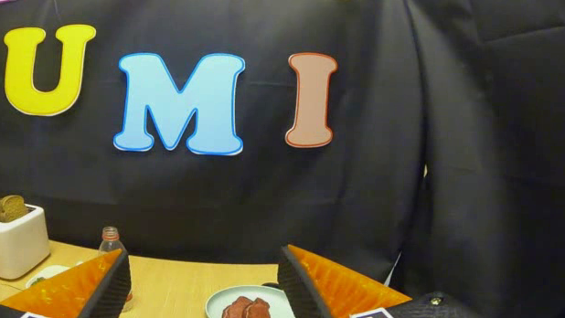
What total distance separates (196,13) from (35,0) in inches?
21.76

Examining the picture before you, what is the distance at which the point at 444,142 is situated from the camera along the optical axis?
71.9 centimetres

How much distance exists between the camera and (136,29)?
26.10 inches

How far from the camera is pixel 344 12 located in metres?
0.816

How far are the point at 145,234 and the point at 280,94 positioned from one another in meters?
0.587

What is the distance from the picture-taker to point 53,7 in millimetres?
568

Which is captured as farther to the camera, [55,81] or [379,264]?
[379,264]

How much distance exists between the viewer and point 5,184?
605mm

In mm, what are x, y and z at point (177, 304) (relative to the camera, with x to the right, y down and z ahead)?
(-199, 369, 540)

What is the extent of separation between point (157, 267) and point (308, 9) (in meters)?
0.943

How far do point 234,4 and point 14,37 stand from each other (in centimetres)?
71.3

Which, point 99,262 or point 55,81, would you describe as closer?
point 99,262

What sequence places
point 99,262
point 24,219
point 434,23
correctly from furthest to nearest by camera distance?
point 434,23
point 24,219
point 99,262

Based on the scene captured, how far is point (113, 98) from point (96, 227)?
43.2 centimetres

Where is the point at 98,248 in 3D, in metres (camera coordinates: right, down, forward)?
(-0.522, 0.324, 0.716)

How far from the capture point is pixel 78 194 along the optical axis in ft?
2.232

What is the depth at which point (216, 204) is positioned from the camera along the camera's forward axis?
78.7cm

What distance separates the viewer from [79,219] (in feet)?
2.265

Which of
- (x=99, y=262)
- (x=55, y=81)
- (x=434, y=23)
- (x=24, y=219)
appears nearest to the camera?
(x=99, y=262)

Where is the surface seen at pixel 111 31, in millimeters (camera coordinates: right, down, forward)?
(-460, -405, 642)

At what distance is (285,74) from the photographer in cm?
78.6

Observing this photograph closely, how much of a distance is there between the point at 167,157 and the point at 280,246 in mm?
442

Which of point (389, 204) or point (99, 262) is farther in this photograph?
point (389, 204)
